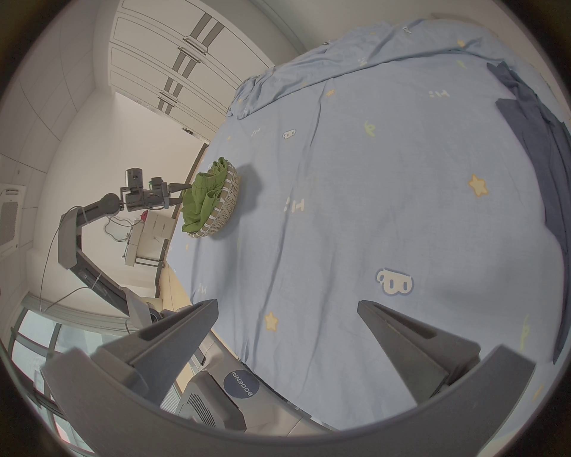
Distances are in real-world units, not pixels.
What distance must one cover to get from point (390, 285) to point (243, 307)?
301 mm

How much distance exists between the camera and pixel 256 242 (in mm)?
361

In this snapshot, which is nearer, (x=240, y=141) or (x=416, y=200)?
(x=416, y=200)

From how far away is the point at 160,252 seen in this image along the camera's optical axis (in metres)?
2.569

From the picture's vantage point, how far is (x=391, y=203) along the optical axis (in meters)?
0.208

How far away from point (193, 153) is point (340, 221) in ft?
12.391

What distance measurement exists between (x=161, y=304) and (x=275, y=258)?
3.012 metres

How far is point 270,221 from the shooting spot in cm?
35.3

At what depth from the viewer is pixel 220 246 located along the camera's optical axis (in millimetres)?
457

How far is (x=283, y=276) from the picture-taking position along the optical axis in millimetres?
290

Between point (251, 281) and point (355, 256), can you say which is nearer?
point (355, 256)

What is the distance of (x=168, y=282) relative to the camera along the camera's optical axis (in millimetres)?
2063

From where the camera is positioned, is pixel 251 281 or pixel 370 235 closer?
pixel 370 235

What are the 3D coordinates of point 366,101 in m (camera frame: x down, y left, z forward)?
(-0.315, -0.201, 0.283)

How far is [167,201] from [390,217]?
572 mm

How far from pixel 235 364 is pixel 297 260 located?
32.0cm

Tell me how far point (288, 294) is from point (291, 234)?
117 millimetres

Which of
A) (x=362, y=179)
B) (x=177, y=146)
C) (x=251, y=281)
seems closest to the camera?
(x=362, y=179)

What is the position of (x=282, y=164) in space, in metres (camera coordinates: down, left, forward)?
(-0.169, 0.006, 0.390)

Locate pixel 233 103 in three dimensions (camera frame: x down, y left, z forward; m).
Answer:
(-0.818, 0.334, 0.808)

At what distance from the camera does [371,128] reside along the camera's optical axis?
25.9 centimetres

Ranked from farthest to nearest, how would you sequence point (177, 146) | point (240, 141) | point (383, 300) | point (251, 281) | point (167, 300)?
1. point (177, 146)
2. point (167, 300)
3. point (240, 141)
4. point (251, 281)
5. point (383, 300)

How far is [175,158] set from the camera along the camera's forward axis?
259.2 centimetres
